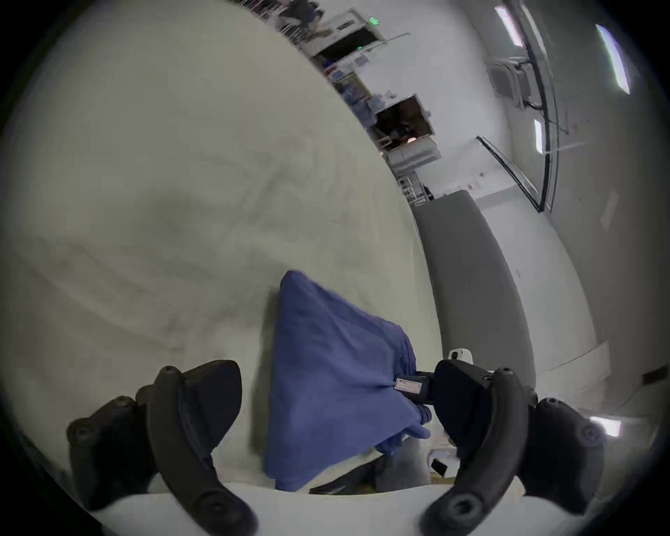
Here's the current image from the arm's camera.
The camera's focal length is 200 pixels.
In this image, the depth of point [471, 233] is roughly 111.0 centimeters.
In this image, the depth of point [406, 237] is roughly 81.7 centimeters.
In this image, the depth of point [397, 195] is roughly 101.6 centimeters.
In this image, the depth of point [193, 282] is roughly 10.8 centimeters.
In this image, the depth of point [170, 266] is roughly 9.6 centimeters.
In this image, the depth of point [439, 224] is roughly 131.3 centimeters.
